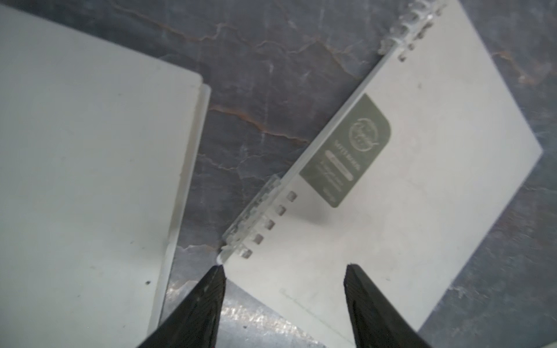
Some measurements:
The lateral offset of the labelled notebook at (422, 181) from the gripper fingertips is 10.0 cm right.
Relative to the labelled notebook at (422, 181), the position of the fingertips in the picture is lower.
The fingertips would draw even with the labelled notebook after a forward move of 5.7 cm.
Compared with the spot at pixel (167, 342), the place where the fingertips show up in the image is higher.
